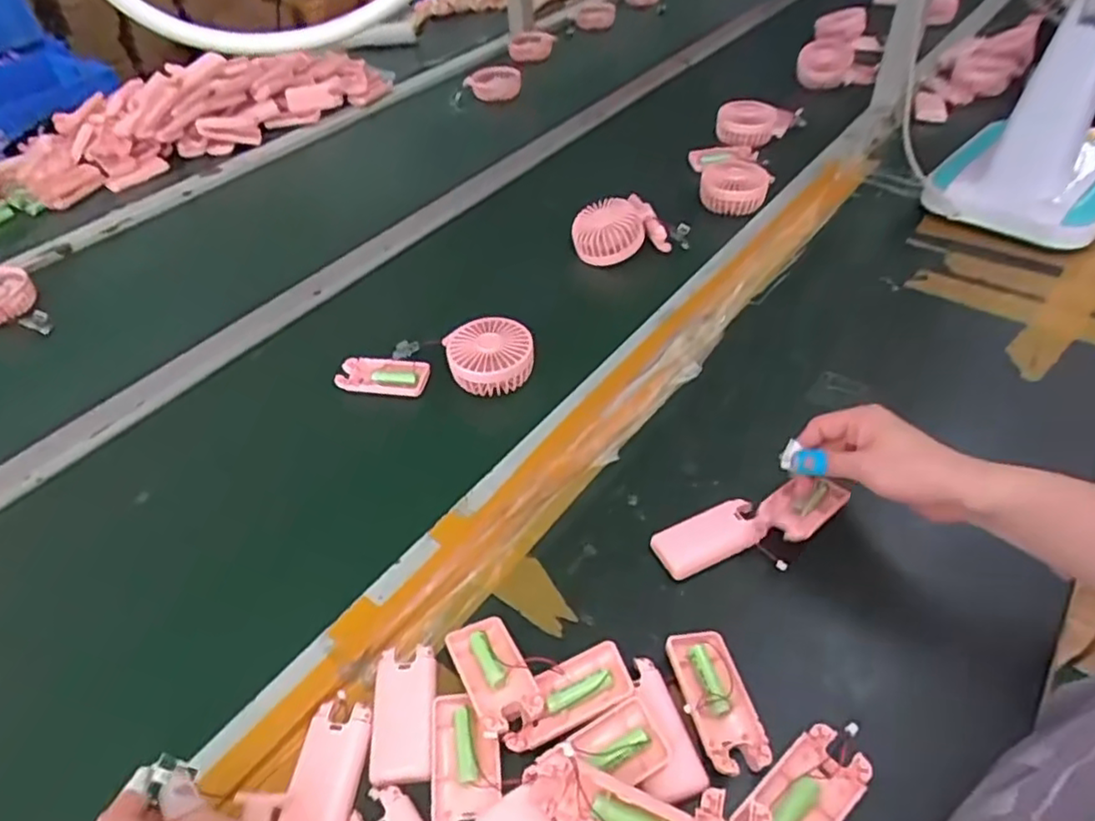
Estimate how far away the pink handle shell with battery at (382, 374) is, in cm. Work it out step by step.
Edge pixels: (335, 375), (427, 383)
Physical size ≈ 9.9 cm
Apparent size = √((427 - 335)² + (383 - 375)²) = 92 px
Focal length ≈ 660 px
Distance = focal length × physical size / apparent size = 660 × 9.9 / 92 = 71.0 cm
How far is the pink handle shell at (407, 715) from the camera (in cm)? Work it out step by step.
Edge pixels: (419, 646), (409, 784)
Physical size ≈ 9.9 cm
Apparent size = √((419 - 409)² + (784 - 646)²) = 138 px
Distance = focal length × physical size / apparent size = 660 × 9.9 / 138 = 47.3 cm
